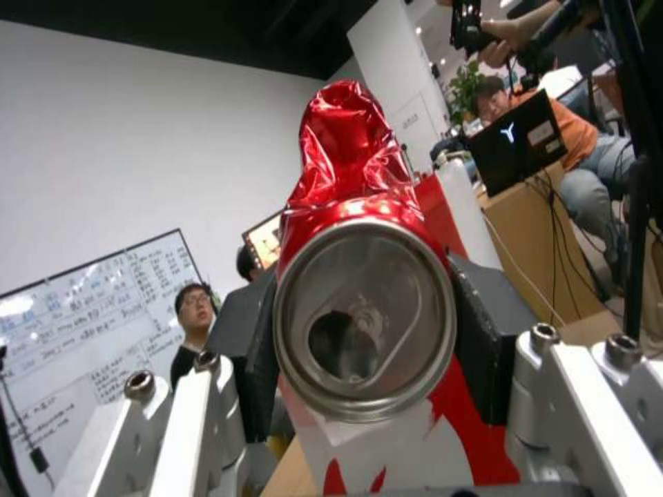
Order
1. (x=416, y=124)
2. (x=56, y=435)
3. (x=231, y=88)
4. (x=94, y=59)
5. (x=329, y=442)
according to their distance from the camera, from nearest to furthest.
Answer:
(x=329, y=442), (x=56, y=435), (x=94, y=59), (x=231, y=88), (x=416, y=124)

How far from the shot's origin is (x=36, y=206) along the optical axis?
6.734ft

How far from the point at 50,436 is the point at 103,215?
109.6 centimetres

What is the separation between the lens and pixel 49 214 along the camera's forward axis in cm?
209.0

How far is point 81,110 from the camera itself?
244.2 centimetres

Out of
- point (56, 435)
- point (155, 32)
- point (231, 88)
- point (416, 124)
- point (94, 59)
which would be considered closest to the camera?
point (56, 435)

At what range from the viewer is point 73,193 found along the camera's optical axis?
7.342ft

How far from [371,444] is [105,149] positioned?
2.821 metres

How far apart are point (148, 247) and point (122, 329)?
0.516m

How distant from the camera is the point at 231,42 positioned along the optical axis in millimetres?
4172

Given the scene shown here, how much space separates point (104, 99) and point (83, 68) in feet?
0.661

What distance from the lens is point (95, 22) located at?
2.730 metres

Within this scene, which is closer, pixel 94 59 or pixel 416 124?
pixel 94 59

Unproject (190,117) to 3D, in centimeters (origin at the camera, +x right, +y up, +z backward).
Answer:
(-135.8, 100.2, -328.3)

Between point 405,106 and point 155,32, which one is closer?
point 155,32

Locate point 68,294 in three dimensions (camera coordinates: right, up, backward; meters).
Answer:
(-1.580, -0.185, -2.029)

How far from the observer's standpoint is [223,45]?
4038 mm

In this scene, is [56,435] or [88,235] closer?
[56,435]

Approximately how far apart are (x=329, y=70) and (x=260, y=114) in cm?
237.8

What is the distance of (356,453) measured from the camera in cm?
42.9

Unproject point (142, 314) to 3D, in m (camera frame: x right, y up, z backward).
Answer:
(-1.321, -0.323, -2.378)

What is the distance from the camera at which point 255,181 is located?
382.1 centimetres

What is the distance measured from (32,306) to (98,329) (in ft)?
1.142
